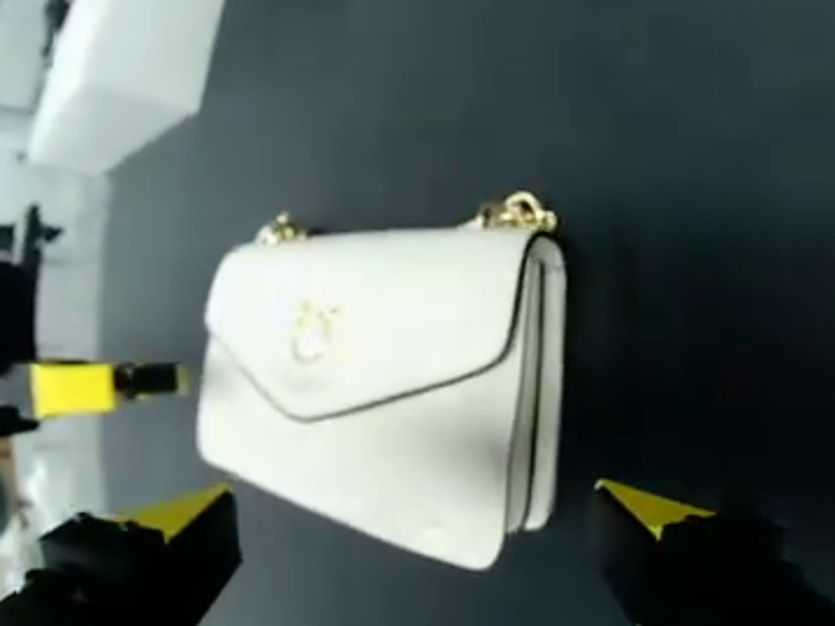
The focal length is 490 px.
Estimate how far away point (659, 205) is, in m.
0.189
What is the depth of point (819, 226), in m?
0.145
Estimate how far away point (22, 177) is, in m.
1.730
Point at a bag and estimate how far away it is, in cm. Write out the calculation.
Location: (388, 372)
Opposite edges: (374, 537), (387, 231)
Apparent span = √((387 − 374)² + (537 − 231)²) = 306 px
Real span ≈ 13.3 cm
Distance from the camera = focal length × real span / apparent span = 490 × 13.3 / 306 = 21.3 cm
